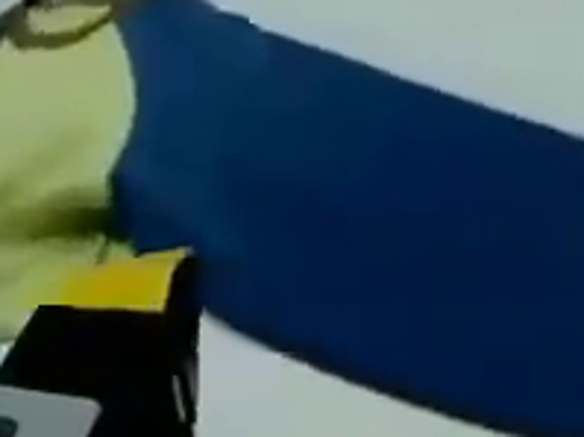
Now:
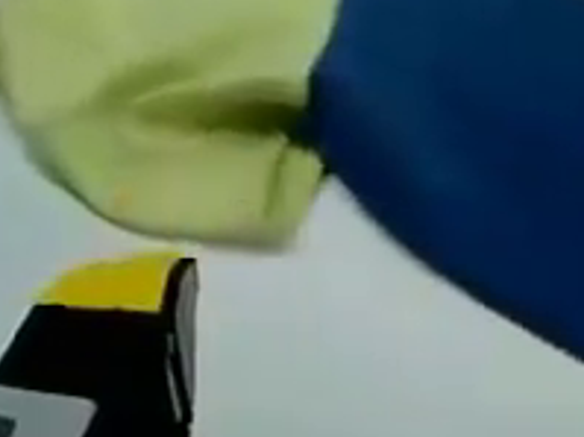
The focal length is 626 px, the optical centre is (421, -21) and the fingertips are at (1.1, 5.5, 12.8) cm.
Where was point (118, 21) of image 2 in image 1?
out of view
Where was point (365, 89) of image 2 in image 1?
[159, 187]
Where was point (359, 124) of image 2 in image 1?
[160, 218]
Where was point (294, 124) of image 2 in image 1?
[107, 224]
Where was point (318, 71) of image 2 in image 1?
[117, 175]
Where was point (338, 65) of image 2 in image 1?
[135, 168]
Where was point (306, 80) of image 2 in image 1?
[107, 184]
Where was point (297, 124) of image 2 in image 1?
[109, 224]
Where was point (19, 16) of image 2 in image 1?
out of view
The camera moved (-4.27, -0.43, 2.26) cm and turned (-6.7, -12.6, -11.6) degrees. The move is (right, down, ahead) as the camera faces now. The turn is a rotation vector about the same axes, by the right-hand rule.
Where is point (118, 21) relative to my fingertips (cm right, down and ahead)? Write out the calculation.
Same point in image 1: out of view, so can't triangulate
Estimated depth ~ 30.5 cm
Right of the camera ~ -16.1 cm
Down from the camera ~ 2.3 cm
From the fingertips = (right, down, depth) - fingertips = (-16.1, 2.3, 30.5) - (1.1, 5.5, 12.8) = (-17.2, -3.2, 17.7) cm
Between the fingers? no
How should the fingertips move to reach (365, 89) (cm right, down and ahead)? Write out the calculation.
Same point in image 1: (159, 187)
Lens distortion: too large to triangulate
Estimated depth ~ 23.2 cm
Right of the camera = (x - centre x) * depth / focal length = (365 - 421) * 23.2 / 626 = -2.1 cm
Down from the camera = (y - centre y) * depth / focal length = (89 - (-21)) * 23.2 / 626 = 4.1 cm
From the fingertips = (right, down, depth) - fingertips = (-2.1, 4.1, 23.2) - (1.1, 5.5, 12.8) = (-3.2, -1.4, 10.4) cm
Between the fingers? no
